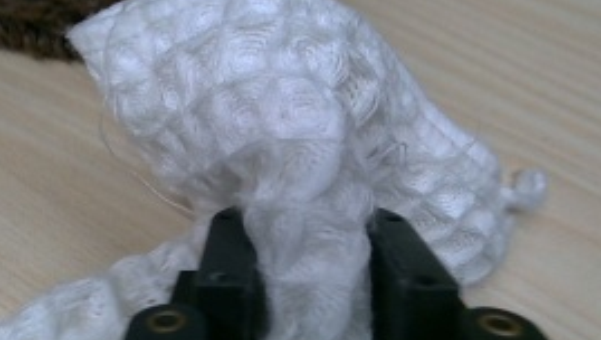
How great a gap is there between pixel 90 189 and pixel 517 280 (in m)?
0.119

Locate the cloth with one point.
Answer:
(275, 83)

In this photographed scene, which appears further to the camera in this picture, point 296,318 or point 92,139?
point 92,139

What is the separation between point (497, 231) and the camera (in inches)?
4.70

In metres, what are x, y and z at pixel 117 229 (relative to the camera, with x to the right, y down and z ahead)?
(-0.048, 0.015, 0.123)

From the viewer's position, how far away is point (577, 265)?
143 mm

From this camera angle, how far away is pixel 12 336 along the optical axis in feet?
0.277

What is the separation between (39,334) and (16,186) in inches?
2.10

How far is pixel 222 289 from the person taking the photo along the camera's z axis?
69 mm

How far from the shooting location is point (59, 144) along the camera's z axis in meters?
0.131

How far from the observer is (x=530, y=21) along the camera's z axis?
7.57 inches

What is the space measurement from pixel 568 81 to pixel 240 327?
0.159 meters

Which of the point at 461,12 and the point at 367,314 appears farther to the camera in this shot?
the point at 461,12

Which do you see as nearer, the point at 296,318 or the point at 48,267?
the point at 296,318

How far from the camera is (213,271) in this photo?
2.87 inches

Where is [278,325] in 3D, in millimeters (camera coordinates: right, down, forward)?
(-4, 25, 76)

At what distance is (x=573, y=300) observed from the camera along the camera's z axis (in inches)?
5.40

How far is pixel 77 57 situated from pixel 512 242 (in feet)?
0.460
